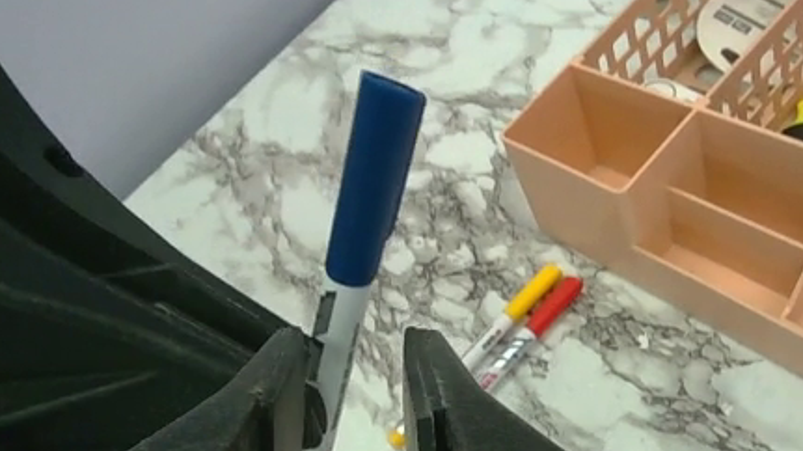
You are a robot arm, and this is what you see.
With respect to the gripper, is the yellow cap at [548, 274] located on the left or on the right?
right

